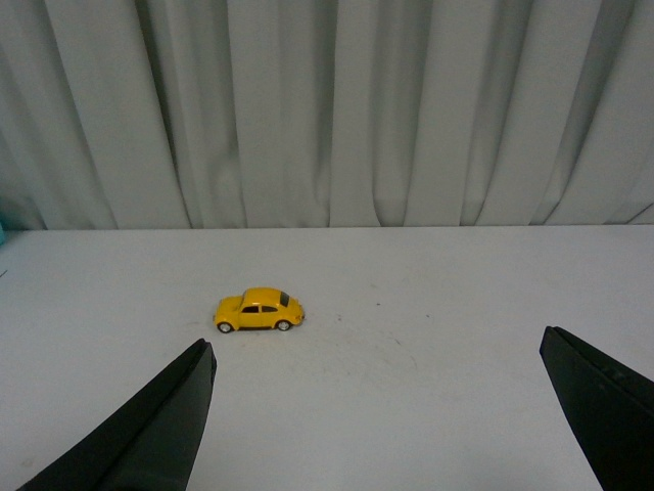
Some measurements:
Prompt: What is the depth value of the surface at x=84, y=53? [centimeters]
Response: Maybe 51 cm.

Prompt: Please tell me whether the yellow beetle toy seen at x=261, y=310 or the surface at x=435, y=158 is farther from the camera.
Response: That would be the surface at x=435, y=158.

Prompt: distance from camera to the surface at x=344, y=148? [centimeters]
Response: About 59 cm.

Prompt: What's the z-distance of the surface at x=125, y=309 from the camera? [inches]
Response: The camera is 21 in from the surface at x=125, y=309.

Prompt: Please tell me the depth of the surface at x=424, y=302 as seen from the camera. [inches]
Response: I'd estimate 22 in.

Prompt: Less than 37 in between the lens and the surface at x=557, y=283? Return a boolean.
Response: true

